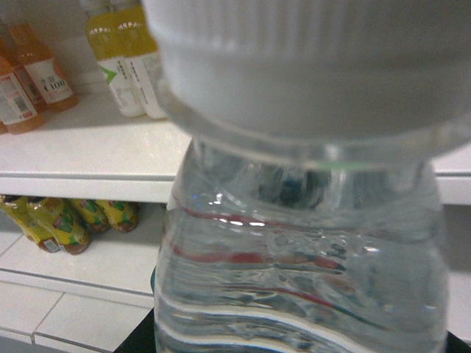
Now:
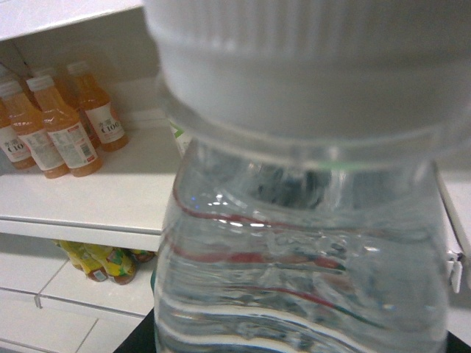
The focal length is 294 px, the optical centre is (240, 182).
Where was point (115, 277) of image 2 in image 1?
[66, 246]
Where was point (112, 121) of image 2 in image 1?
[57, 79]
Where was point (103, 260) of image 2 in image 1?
[50, 227]
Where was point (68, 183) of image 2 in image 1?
[6, 141]
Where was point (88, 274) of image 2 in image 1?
[39, 244]
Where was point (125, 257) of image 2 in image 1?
[76, 225]
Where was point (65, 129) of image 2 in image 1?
out of view
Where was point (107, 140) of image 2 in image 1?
[52, 99]
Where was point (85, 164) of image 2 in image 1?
[21, 120]
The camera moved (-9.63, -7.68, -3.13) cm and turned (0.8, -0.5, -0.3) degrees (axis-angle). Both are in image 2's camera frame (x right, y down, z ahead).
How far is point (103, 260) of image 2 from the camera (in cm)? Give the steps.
Match in image 1: (50, 227)
Lens distortion: small
Corrected for the turn = (50, 227) rotated by (-0.8, 0.5, 0.3) degrees = (53, 230)
Shift in x = 53 − 103 = -50 px
Pixels from centre = 53 − 240 = -187 px
Depth = (focal length × move right − pixels from centre × move ahead) / shift = (294 × (-9.63) − (-187) × (-3.13)) / (-50) = (-2831.22 − 585.31) / (-50) = -3416.53 / (-50) = 68.3 cm
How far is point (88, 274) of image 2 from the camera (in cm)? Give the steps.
Match in image 1: (39, 244)
Lens distortion: small
Corrected for the turn = (39, 244) rotated by (-0.8, 0.5, 0.3) degrees = (42, 247)
Shift in x = 42 − 88 = -46 px
Pixels from centre = 42 − 240 = -198 px
Depth = (focal length × move right − pixels from centre × move ahead) / shift = (294 × (-9.63) − (-198) × (-3.13)) / (-46) = (-2831.22 − 619.74) / (-46) = -3450.96 / (-46) = 75.0 cm
